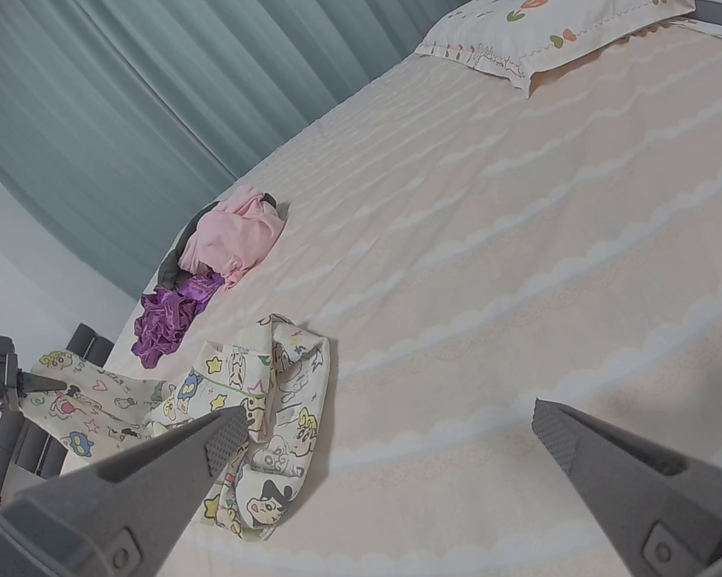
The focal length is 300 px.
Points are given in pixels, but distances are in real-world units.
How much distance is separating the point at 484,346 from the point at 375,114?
27.39 inches

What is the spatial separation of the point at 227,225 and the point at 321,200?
0.573 ft

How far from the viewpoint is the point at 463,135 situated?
1.222 ft

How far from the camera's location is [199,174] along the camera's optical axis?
1607 millimetres

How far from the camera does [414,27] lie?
1141 mm

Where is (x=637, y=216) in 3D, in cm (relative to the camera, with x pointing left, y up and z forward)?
(-20.5, 5.0, 16.6)

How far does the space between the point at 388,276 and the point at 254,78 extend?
1.51 m

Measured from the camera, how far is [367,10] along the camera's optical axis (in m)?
1.05

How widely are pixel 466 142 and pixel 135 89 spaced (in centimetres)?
184.0

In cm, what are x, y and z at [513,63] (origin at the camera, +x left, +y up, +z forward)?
(-21.9, 32.5, 33.5)

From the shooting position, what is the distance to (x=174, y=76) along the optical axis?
1.21 m

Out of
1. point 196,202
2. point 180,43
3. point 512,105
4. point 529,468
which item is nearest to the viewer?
point 529,468

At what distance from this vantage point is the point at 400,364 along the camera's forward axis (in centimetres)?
23.2

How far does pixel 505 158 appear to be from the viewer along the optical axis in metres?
0.29

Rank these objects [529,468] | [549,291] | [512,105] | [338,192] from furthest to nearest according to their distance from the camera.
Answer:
[338,192], [512,105], [549,291], [529,468]

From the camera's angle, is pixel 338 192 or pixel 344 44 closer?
pixel 338 192

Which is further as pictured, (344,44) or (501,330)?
(344,44)

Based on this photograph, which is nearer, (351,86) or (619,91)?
(619,91)

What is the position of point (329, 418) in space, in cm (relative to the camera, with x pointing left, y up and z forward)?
(2.7, -10.7, 24.1)

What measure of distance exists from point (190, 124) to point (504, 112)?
1.68 m

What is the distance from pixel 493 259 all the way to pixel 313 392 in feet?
0.63

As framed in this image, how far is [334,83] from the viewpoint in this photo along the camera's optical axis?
1300 mm

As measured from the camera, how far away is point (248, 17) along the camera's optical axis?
1.04 metres
